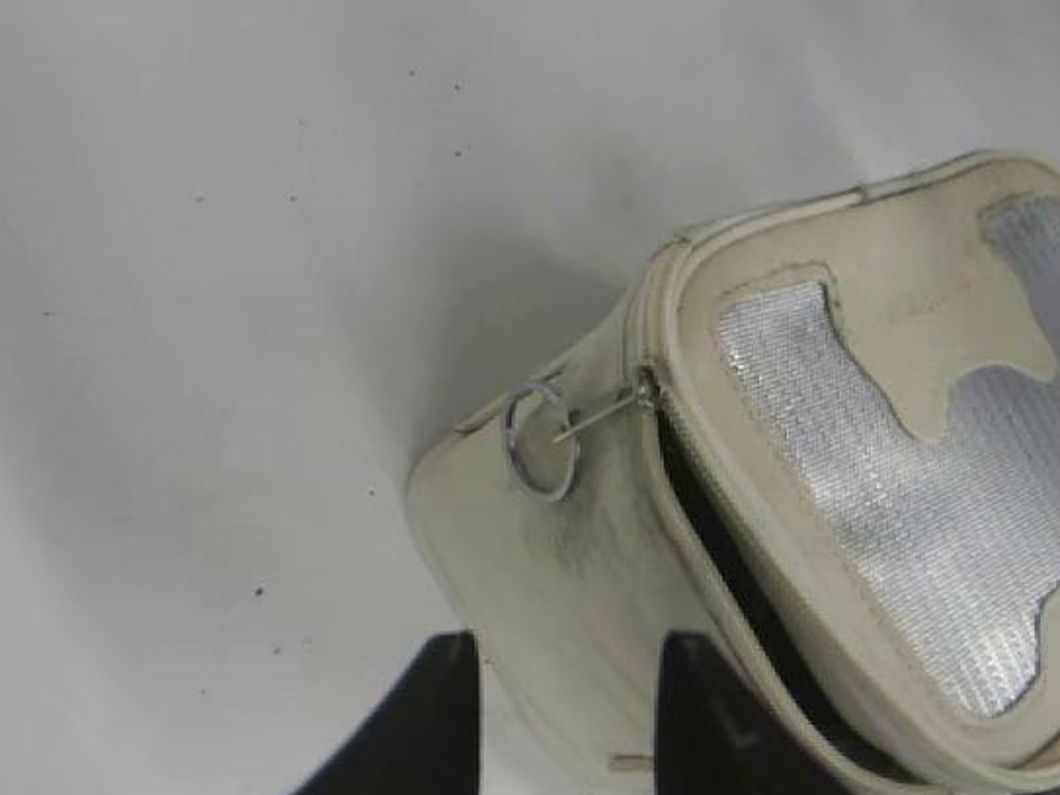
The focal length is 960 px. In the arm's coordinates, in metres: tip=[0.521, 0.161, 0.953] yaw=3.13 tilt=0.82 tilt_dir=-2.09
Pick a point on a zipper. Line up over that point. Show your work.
Zipper: at (651, 389)
Going straight down, the gripper lands at: (259, 738)
Offset right in the picture ≈ 0.046 m
Offset up in the picture ≈ 0.070 m
Picture right, in the arm's axes = (cos(yaw), sin(yaw)) = (cos(3.13), sin(3.13)) = (-1.000, 0.012)
Picture up, in the arm's axes = (-sin(yaw), cos(yaw)) = (-0.012, -1.000)
Move = offset right × picture right + offset up × picture up = 0.046 × (-1.000, 0.012) + 0.070 × (-0.012, -1.000) = (-0.047, -0.069) m
Target = tip + move = (0.521, 0.161) + (-0.047, -0.069) = (0.474, 0.092) m
Distance to move = √((-0.047)² + (-0.069)²) = 0.083 m
Lined up before moving (within 0.02 m)? 0.083 ≥ 0.02, so no
